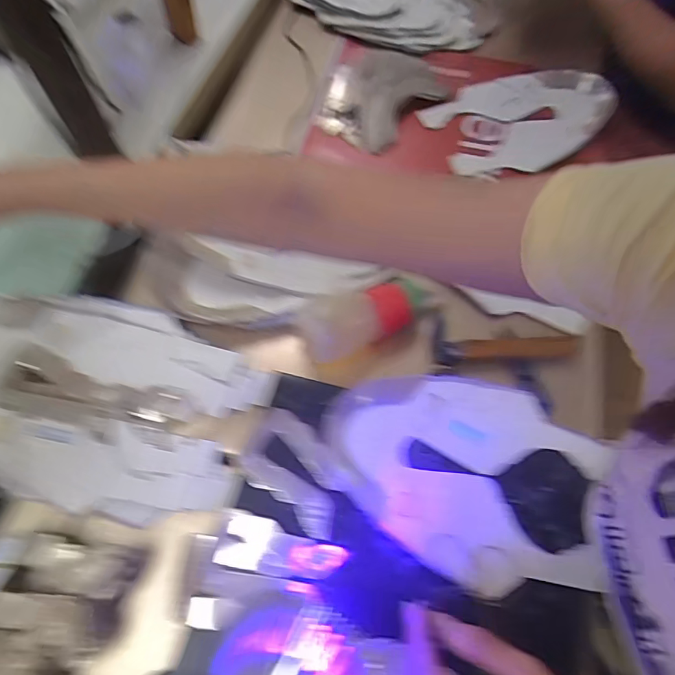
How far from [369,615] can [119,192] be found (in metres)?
0.373

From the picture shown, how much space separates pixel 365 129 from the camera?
65.1 centimetres

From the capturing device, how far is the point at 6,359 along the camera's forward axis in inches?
16.32

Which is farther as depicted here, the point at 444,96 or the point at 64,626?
the point at 444,96

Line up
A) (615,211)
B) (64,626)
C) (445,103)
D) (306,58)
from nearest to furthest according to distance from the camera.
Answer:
(615,211) < (64,626) < (445,103) < (306,58)

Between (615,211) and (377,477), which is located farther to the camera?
(377,477)

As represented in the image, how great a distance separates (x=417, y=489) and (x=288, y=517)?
0.379ft

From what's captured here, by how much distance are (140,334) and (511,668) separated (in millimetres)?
413

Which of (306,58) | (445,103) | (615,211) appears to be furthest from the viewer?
(306,58)

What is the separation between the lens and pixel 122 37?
0.709 m

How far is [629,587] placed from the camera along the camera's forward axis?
10.63 inches

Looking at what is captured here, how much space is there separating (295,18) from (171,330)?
574mm

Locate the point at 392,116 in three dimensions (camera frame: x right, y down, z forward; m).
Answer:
(0.076, -0.309, 0.653)

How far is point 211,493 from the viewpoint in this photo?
434 millimetres

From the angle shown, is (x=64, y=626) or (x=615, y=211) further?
(x=64, y=626)

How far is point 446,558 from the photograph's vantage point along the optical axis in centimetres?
38.6

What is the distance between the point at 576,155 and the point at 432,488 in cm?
49.6

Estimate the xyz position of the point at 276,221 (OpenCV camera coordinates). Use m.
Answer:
(-0.041, -0.079, 0.319)

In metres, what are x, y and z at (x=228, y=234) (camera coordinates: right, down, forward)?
(-0.080, -0.075, 0.342)

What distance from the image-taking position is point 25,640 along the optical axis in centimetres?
35.0

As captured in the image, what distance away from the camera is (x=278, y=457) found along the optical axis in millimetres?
426

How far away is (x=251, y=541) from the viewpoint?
394mm

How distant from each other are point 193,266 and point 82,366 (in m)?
0.146
